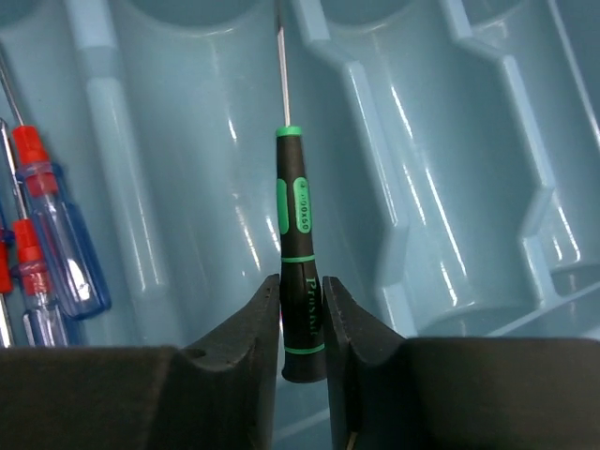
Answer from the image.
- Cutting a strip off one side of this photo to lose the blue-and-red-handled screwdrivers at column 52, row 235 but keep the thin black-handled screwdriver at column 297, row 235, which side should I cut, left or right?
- left
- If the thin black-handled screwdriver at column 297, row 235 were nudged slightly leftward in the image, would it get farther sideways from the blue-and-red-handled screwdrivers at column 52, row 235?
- no
